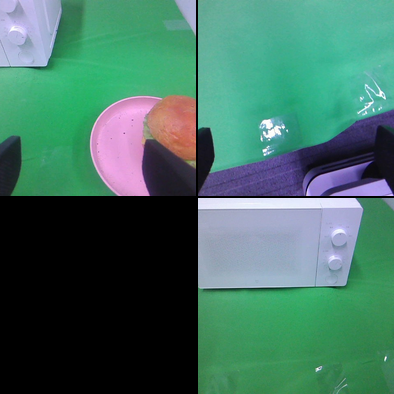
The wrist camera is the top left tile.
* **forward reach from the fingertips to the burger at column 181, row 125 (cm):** 17.1
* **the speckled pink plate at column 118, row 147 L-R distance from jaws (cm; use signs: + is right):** 6.6
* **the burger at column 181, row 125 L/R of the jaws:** right
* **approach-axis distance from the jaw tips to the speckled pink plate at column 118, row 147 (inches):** 8.8
